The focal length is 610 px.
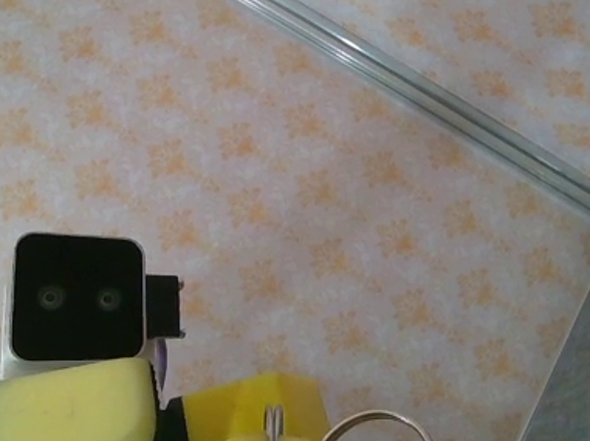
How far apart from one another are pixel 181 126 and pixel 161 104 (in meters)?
0.040

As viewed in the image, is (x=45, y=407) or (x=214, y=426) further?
(x=214, y=426)

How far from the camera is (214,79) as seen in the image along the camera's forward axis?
81.0 cm

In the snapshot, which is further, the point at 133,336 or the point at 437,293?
the point at 437,293

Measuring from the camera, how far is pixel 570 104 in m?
0.716

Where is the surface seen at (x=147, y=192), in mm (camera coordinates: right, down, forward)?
(-186, -35, 764)

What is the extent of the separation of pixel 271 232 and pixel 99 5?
38.6 cm

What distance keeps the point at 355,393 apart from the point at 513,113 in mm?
410

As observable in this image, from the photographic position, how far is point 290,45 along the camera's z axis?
836mm

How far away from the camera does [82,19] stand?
31.71 inches

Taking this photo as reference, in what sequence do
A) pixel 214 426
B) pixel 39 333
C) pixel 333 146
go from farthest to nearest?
1. pixel 333 146
2. pixel 39 333
3. pixel 214 426

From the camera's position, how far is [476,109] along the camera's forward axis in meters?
0.818

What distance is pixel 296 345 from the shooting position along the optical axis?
74.4 cm

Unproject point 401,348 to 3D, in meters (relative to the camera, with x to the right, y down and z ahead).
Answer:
(0.134, 0.162, 0.761)

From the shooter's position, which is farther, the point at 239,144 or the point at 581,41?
the point at 239,144

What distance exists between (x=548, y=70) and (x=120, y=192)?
528mm

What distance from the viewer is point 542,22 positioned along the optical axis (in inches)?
24.92

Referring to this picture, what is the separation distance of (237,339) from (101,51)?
16.45 inches

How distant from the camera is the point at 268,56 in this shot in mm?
828

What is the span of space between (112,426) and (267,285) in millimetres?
654

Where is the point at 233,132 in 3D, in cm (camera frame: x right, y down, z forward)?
(-8.2, -11.6, 79.7)

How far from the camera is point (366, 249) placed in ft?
2.574

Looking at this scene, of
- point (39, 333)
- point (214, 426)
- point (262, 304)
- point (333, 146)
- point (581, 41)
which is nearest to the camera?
point (214, 426)
